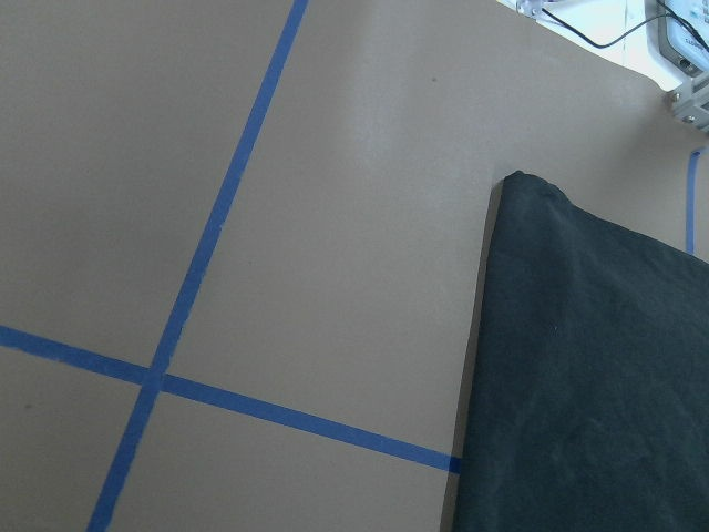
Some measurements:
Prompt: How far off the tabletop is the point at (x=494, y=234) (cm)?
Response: 0.0 cm

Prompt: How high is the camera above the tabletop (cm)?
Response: 31.6 cm

